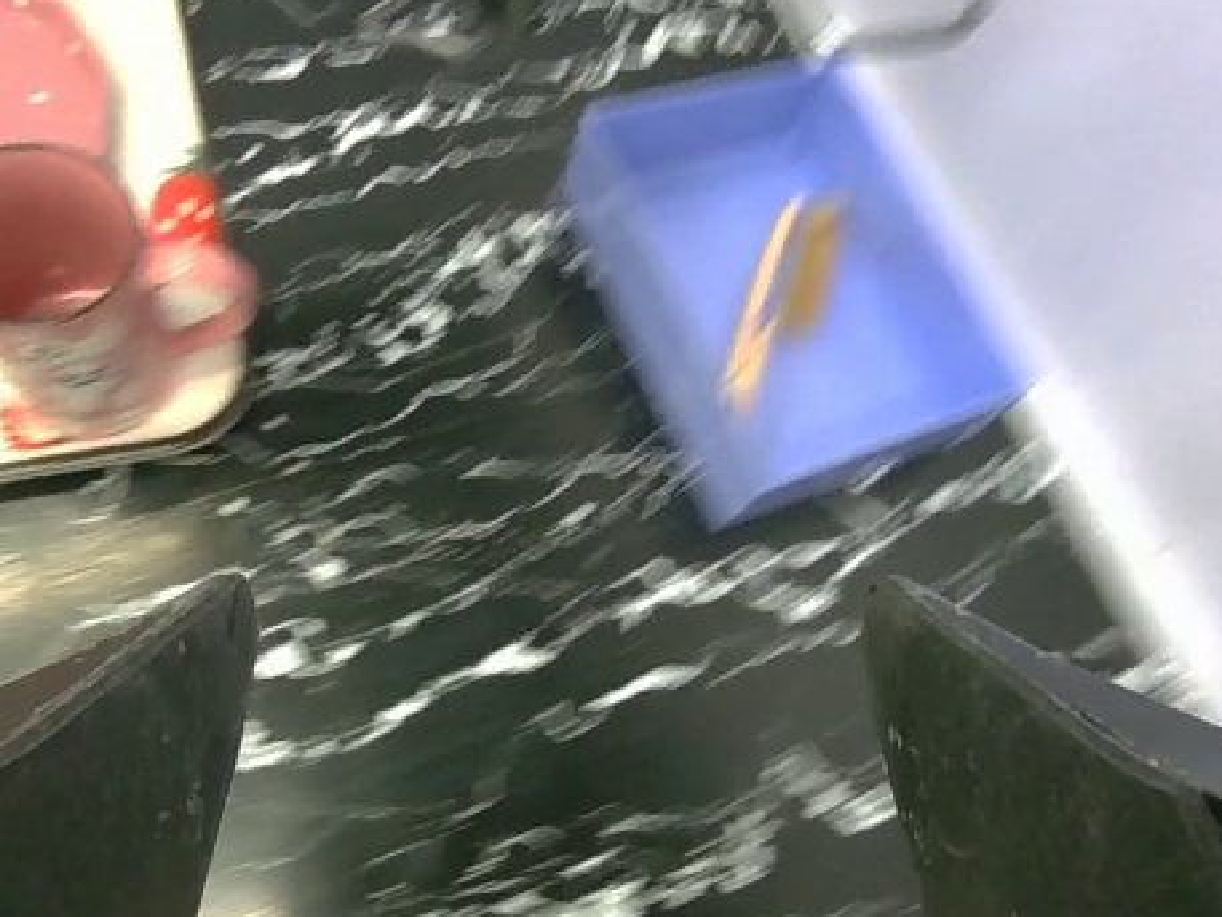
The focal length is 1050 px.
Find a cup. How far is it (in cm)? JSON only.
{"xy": [30, 247], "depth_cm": 46.2}
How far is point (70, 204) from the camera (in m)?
0.446
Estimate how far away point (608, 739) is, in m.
0.509
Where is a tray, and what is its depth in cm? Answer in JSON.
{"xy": [683, 172], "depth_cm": 63.5}
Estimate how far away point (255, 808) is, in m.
0.467
